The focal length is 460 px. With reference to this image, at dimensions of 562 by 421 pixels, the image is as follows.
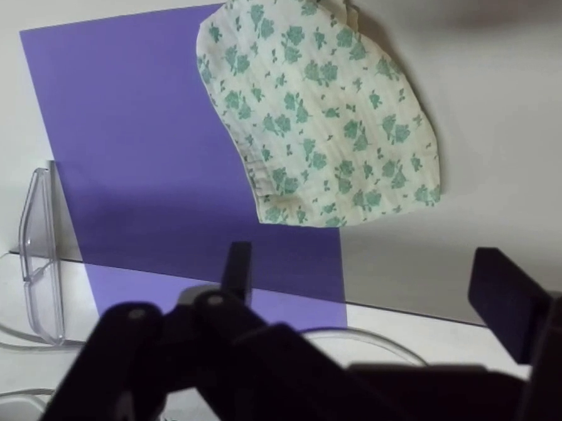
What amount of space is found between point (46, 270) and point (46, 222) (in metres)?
0.048

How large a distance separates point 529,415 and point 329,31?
0.348 m

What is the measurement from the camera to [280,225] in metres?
0.439

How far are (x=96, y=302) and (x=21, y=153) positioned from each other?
165 mm

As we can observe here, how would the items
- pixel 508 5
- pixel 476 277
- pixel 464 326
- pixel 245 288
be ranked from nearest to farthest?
1. pixel 245 288
2. pixel 476 277
3. pixel 508 5
4. pixel 464 326

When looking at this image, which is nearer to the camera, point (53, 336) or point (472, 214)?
point (472, 214)

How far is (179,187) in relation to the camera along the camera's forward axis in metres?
0.433

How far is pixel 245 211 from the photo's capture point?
1.431ft

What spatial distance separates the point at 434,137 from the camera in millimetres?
403

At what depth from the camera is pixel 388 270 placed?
17.60 inches

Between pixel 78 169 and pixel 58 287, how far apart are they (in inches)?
5.11

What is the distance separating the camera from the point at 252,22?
0.371 m

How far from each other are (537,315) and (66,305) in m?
0.470

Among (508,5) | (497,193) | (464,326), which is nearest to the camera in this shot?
(508,5)

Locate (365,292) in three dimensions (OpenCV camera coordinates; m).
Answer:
(0.084, 0.082, 0.457)

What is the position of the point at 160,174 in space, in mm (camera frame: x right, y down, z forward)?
(-113, -34, 430)

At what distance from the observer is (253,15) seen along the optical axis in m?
0.369

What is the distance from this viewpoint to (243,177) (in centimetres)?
42.6

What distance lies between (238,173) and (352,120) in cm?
11.3

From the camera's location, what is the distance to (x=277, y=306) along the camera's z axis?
46.6 centimetres

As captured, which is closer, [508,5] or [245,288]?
[245,288]

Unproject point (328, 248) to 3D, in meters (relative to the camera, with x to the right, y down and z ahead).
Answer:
(0.046, 0.037, 0.444)
